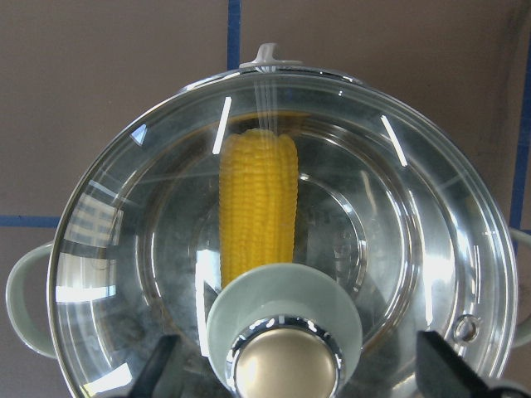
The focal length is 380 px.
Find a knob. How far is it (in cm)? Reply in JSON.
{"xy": [286, 365], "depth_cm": 14.1}
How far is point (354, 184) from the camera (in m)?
0.28
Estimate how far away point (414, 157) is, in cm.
20.6
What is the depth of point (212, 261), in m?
0.30
